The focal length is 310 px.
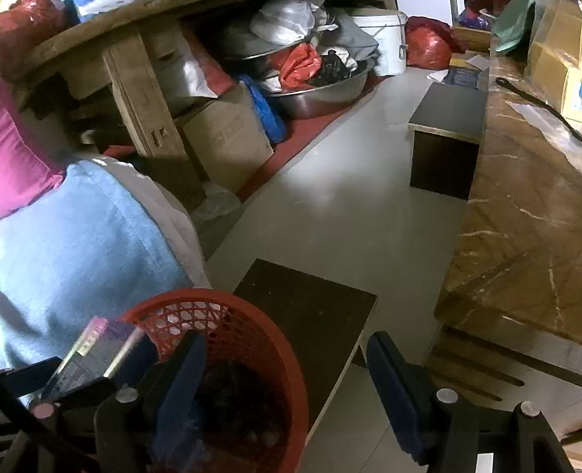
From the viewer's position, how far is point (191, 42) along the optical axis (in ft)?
2.176

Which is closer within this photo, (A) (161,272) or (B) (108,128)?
(A) (161,272)

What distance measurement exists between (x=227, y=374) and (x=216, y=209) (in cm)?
57.9

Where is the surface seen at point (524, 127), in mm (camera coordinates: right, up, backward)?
(187, 90, -180)

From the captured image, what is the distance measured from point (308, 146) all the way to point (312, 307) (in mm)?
805

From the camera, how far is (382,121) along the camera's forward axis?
1.116 metres

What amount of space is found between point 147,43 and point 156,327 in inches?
23.37

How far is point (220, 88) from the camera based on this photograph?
0.768 m

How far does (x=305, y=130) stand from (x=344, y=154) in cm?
24.9

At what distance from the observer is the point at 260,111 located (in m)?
0.974

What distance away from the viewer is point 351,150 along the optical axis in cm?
101.0

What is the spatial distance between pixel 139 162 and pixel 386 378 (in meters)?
0.719

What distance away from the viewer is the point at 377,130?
3.510 ft

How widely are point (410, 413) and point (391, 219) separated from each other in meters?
0.739

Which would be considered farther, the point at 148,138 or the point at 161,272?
the point at 148,138

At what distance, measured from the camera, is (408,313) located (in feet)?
1.906

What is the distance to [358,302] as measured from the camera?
0.379 m

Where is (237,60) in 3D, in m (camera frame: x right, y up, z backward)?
(-0.195, 0.668, -1.006)

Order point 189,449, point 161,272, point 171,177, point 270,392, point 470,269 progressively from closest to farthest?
1. point 470,269
2. point 189,449
3. point 270,392
4. point 161,272
5. point 171,177

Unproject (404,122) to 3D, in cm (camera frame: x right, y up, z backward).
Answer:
(44.5, 45.1, -107.9)

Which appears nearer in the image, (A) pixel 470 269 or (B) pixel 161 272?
(A) pixel 470 269

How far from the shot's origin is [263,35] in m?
0.937

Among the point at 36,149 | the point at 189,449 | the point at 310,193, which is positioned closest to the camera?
the point at 189,449
